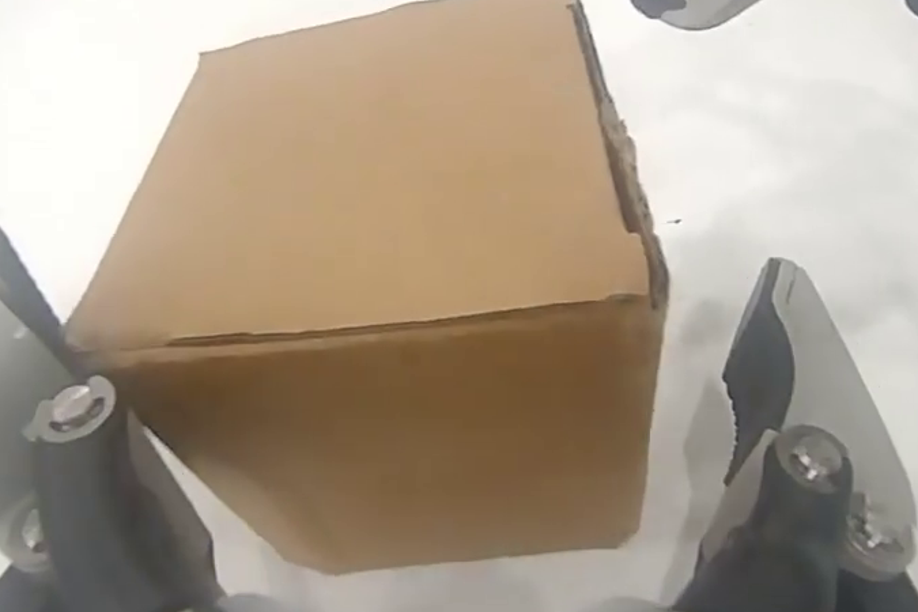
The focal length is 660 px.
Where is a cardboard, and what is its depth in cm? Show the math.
Location: (377, 287)
Edge pixels: (88, 353), (657, 248)
Span in pixels = √((657 - 88)² + (353 - 248)²) = 579 px
True span ≈ 7.6 cm
Distance from the camera = focal length · true span / span in pixels = 660 · 7.6 / 579 = 8.7 cm
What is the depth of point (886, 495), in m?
0.079
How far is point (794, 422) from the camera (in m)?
0.085
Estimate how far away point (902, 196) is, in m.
0.181
